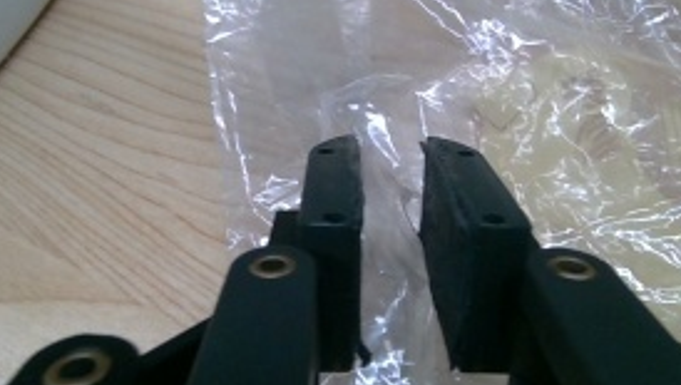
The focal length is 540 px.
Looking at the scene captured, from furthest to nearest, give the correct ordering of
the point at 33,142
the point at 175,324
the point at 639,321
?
1. the point at 33,142
2. the point at 175,324
3. the point at 639,321

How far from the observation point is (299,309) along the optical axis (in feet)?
0.215

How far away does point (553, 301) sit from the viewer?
2.61 inches

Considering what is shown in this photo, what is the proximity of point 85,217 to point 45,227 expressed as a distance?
0.42 inches

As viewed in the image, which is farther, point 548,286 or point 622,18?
point 622,18

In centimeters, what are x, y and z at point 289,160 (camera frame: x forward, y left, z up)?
(13.4, 1.3, 0.8)

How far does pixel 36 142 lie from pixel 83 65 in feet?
0.088

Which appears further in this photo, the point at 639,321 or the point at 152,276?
the point at 152,276

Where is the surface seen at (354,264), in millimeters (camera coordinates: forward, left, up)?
(78, -2, -10)

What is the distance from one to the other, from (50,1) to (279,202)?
4.33 inches

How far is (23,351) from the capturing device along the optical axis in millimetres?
129

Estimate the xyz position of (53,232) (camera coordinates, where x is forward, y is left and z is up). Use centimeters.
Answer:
(14.0, 7.4, -1.0)

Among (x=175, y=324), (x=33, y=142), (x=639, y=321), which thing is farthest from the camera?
(x=33, y=142)

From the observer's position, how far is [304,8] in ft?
0.515

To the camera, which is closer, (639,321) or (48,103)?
(639,321)

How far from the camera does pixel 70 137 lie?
15.0cm

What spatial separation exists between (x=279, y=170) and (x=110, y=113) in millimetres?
57

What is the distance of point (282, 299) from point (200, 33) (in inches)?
4.60

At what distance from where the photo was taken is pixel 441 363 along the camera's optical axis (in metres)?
0.098

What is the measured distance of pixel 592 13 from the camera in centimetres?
14.9

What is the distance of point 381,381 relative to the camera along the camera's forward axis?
3.82 inches

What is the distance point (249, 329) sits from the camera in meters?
0.062

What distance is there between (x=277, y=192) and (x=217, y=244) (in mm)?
21
